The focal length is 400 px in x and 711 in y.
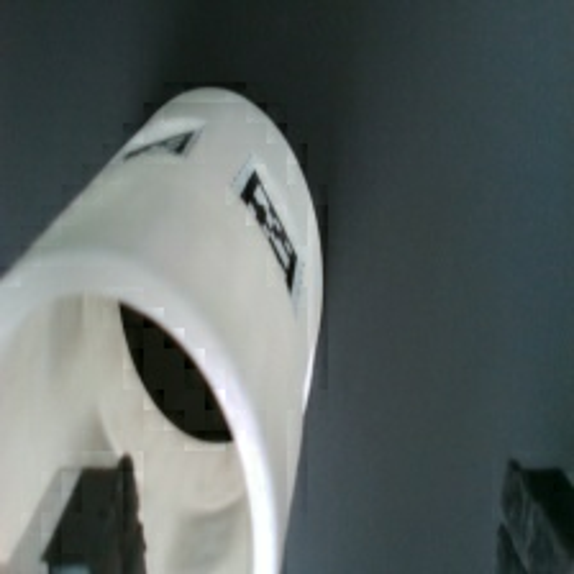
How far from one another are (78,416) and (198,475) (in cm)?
4.9

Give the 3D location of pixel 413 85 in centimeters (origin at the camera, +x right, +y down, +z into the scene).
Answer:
(4.7, -4.2, 15.6)

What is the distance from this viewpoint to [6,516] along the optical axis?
0.291 feet

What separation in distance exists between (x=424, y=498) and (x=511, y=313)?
0.06 m

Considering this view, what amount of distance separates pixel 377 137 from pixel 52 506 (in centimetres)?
12.7

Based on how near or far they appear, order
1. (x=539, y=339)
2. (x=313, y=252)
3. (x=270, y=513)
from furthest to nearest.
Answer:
1. (x=539, y=339)
2. (x=313, y=252)
3. (x=270, y=513)

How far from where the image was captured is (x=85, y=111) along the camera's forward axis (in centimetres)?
15.8

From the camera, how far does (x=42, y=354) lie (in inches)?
4.03

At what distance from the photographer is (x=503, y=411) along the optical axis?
0.17 m

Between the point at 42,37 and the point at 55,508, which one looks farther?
the point at 42,37

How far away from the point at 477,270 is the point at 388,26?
0.07 m

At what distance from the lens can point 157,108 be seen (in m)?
0.16

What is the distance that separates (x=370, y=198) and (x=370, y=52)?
3.1cm

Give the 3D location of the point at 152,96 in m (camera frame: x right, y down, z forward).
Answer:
(-0.054, -0.041, 0.157)

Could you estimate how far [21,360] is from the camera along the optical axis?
0.09m

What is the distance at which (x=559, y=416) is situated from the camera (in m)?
0.17

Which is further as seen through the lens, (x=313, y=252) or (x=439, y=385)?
(x=439, y=385)

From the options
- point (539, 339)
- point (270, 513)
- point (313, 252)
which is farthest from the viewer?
point (539, 339)

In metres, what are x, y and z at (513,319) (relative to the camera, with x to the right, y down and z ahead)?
(0.092, 0.009, 0.169)

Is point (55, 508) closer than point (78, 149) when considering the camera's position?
Yes

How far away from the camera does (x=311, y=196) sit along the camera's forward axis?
0.16m

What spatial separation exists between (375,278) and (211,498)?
0.264 ft

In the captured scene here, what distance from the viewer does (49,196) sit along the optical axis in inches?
6.41
